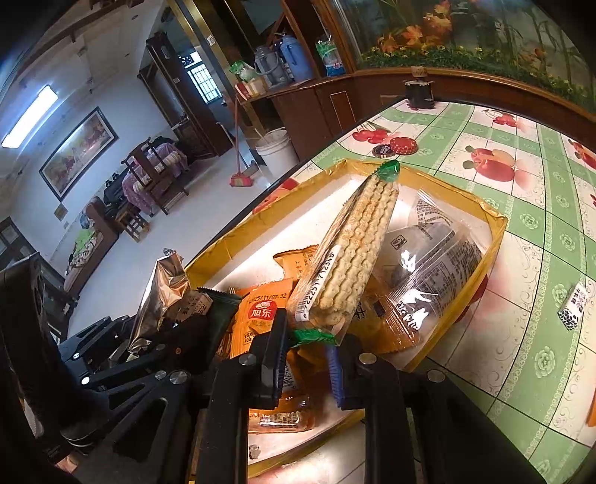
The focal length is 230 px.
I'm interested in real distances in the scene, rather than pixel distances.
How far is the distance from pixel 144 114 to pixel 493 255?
521.6 centimetres

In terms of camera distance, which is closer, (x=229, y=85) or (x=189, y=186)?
(x=229, y=85)

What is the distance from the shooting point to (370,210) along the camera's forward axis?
0.115 metres

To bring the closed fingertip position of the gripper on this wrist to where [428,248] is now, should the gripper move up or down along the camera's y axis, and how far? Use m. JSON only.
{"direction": "up", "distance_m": 0.042}

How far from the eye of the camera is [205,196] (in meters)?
2.391

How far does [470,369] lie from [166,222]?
2.975 metres

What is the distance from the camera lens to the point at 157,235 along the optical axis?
91.16 inches

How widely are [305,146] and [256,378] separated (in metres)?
1.691

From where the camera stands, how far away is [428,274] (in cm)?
12.1

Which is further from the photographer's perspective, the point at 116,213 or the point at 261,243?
the point at 116,213

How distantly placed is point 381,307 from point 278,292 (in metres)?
0.064

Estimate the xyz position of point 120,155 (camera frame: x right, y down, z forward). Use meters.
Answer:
(-3.587, -1.975, 3.075)

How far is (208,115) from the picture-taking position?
2.868m

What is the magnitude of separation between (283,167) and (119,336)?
1838 millimetres

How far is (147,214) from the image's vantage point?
2.743 meters

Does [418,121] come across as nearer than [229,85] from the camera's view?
Yes

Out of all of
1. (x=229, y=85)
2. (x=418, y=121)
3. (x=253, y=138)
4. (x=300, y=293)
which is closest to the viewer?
(x=300, y=293)

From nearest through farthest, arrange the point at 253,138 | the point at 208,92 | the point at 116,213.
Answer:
the point at 253,138
the point at 116,213
the point at 208,92

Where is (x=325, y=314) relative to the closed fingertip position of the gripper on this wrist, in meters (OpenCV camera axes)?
(0.008, -0.012, -0.037)

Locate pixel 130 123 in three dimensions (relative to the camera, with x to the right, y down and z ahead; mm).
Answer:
(-3402, -2604, 2934)

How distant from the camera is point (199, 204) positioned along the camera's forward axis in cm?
230.8

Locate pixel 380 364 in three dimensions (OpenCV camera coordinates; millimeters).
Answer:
(28, 39, 74)

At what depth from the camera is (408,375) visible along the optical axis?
2.78 inches

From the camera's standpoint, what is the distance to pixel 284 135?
1638mm

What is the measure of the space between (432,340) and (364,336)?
0.041 meters

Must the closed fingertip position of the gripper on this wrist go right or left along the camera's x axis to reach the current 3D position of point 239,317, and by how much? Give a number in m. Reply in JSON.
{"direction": "left", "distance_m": 0.042}

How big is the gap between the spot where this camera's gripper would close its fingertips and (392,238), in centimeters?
7.4
